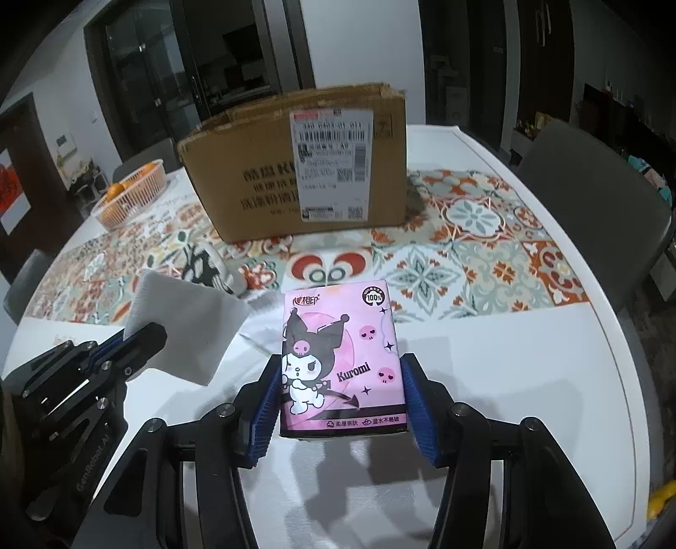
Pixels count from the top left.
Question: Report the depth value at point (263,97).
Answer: Around 99.6 inches.

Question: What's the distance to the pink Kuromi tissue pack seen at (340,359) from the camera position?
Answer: Around 4.3 inches.

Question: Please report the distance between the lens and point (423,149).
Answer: Around 17.6 inches.

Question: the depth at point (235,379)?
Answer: Around 7.8 inches.

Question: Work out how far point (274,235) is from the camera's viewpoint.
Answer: Around 11.9 inches.

